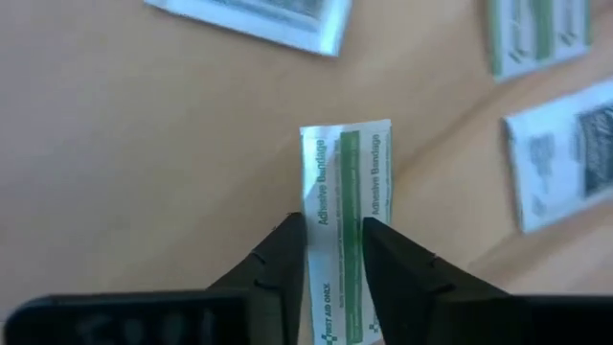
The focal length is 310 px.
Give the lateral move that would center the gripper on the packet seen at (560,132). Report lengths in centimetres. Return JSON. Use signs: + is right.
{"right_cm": 8.6}

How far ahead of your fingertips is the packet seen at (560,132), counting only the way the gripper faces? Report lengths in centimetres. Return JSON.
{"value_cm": 2.0}

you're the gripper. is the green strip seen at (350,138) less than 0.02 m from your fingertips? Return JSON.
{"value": false}

